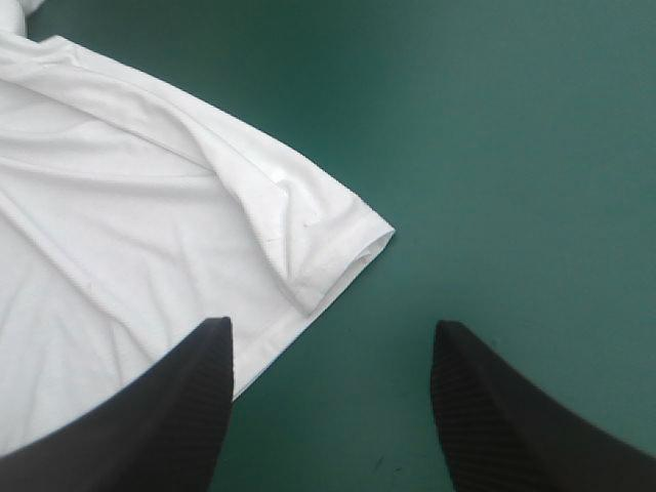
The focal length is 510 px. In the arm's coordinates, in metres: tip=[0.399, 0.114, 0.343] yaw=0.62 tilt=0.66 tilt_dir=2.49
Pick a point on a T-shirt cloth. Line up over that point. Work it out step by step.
T-shirt cloth: at (156, 215)
Going straight down, the gripper lands at: (405, 358)
Offset right in the picture ~ -0.199 m
Offset up in the picture ~ 0.110 m
Picture right, in the arm's axes = (cos(yaw), sin(yaw)) = (cos(0.62), sin(0.62)) = (0.814, 0.581)
Picture up, in the arm's axes = (-sin(yaw), cos(yaw)) = (-0.581, 0.814)
Move = offset right * picture right + offset up * picture up = -0.199 * (0.814, 0.581) + 0.110 * (-0.581, 0.814) = (-0.226, -0.026) m
New position = tip + move = (0.399, 0.114) + (-0.226, -0.026) = (0.173, 0.088) m
Distance to move = sqrt((-0.226)**2 + (-0.026)**2) = 0.227 m
Lined up already (within 0.02 m)? 0.227 >= 0.02, so no
